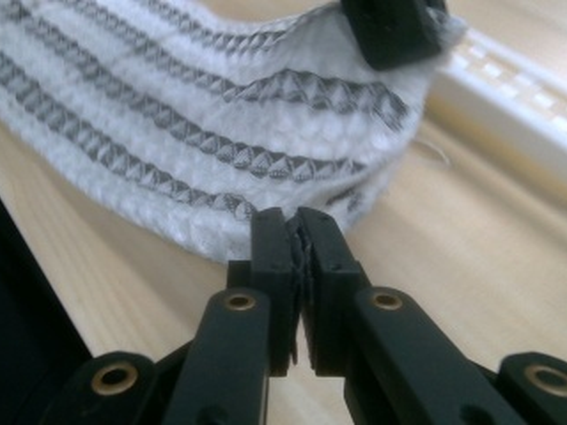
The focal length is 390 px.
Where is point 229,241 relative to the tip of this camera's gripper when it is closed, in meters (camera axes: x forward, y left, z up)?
(0.033, 0.020, -0.005)

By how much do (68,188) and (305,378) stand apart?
0.415ft

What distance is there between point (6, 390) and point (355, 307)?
0.715 ft

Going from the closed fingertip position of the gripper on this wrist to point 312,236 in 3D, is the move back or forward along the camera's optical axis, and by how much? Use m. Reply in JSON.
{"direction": "back", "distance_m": 0.024}

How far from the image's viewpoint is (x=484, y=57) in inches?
9.12

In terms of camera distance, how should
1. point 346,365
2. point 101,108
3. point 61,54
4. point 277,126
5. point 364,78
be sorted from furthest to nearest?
point 61,54 → point 101,108 → point 277,126 → point 364,78 → point 346,365

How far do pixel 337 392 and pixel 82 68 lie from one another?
20.6 centimetres

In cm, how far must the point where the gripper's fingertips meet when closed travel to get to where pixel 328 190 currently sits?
3.6

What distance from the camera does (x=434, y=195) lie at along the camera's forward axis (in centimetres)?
18.5

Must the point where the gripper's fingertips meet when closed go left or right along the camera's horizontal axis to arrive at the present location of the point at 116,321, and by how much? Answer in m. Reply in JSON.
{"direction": "left", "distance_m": 0.060}

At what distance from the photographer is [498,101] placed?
0.192 meters

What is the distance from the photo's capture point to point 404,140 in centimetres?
13.1

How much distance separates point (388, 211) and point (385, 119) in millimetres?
55

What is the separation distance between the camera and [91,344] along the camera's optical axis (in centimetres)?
12.9

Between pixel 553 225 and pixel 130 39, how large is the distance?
0.794 ft

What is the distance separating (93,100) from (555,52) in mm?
288

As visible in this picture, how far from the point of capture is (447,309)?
154 millimetres

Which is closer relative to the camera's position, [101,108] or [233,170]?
[233,170]

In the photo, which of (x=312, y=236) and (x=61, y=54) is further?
(x=61, y=54)

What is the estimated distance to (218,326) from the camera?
0.062 metres

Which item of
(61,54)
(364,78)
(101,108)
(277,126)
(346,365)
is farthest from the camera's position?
(61,54)

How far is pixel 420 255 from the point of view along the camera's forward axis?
16.6cm

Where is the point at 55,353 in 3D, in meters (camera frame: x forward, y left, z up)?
(0.209, 0.130, -0.081)

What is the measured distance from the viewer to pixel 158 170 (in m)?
0.171

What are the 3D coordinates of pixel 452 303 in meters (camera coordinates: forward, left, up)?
(0.155, -0.066, -0.036)

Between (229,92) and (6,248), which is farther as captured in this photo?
(6,248)

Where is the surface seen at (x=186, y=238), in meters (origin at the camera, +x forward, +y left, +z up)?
(0.153, 0.039, -0.010)
